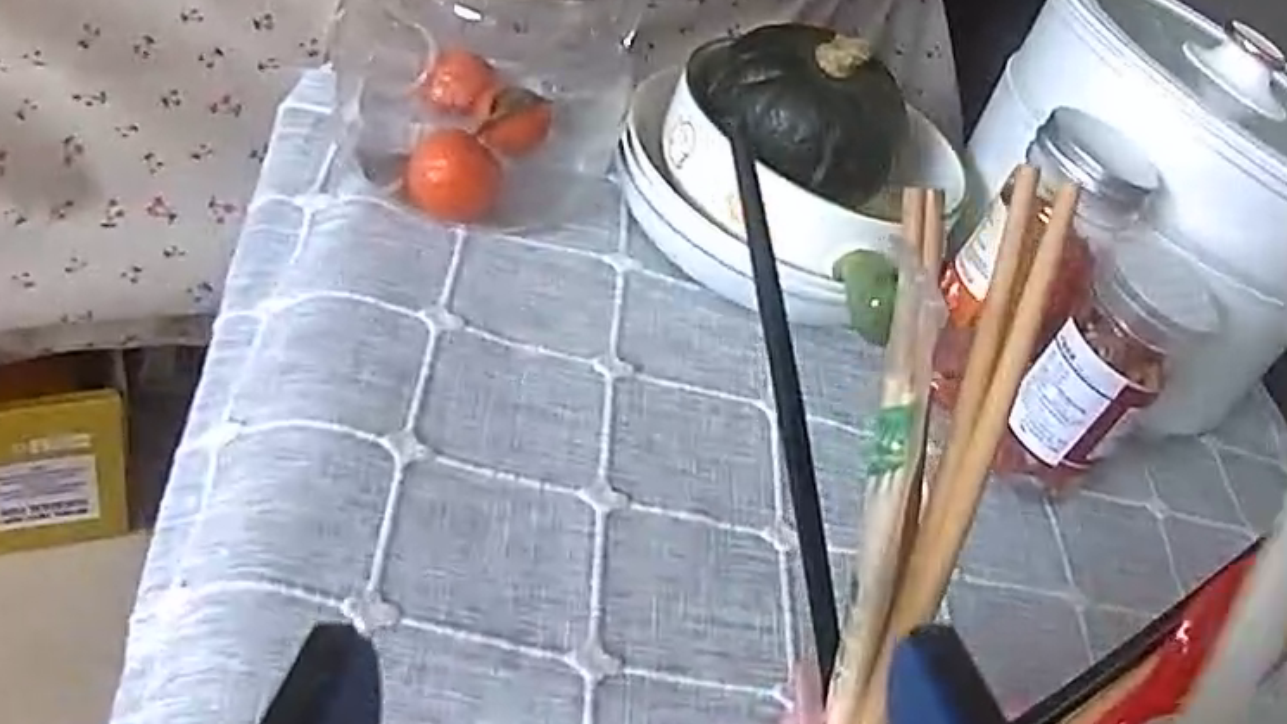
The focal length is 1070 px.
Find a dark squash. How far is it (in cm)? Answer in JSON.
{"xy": [824, 107], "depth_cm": 45.8}
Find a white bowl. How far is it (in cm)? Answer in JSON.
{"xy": [814, 232], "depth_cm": 44.8}
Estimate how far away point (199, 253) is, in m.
0.57
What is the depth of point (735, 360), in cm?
46.6
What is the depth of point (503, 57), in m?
0.43
